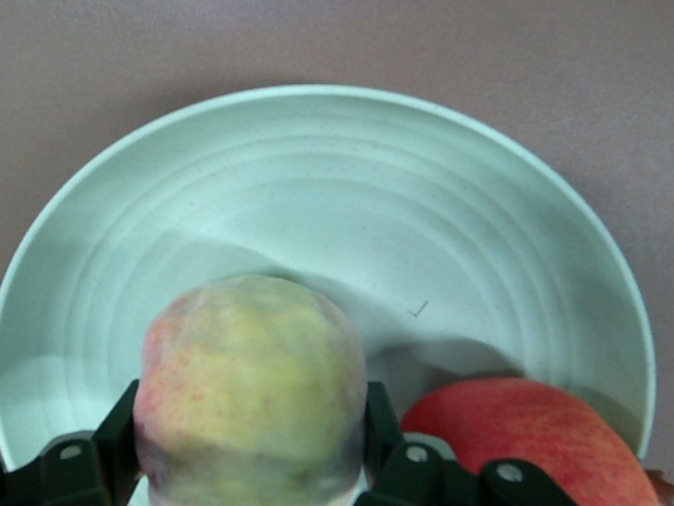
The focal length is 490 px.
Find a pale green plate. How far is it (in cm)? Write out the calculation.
Position in the image: (303, 187)
Opposite edges: (4, 278), (629, 269)
Apparent size = sqrt((629 - 4)^2 + (278 - 269)^2) = 625 px
Actual size: about 19.7 cm
Depth = focal length * actual size / apparent size = 490 * 19.7 / 625 = 15.4 cm
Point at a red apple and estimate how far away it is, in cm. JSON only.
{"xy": [529, 443], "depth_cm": 13.5}
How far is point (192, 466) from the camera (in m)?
0.112
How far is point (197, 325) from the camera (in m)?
0.125
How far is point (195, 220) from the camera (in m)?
0.170
